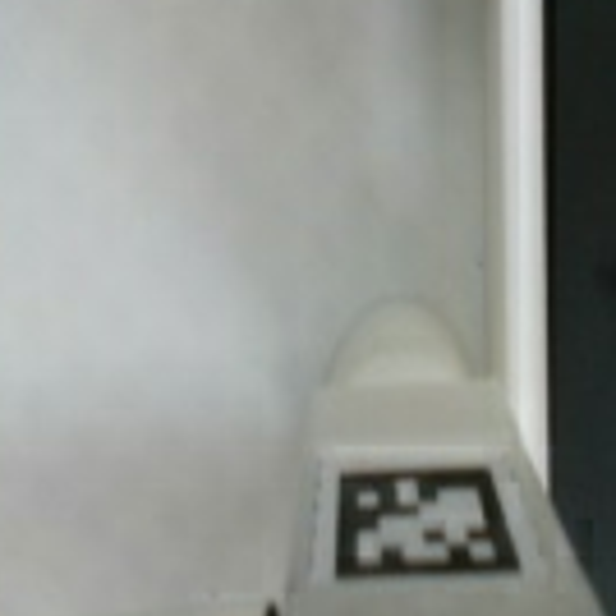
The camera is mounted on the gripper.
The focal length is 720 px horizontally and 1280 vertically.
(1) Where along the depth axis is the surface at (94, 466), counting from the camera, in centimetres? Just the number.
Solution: 15.8
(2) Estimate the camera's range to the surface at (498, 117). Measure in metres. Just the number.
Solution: 0.123
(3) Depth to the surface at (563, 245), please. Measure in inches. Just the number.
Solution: 5.7
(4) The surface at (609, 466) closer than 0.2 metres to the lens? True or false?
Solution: true
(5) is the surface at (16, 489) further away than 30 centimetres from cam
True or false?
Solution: false
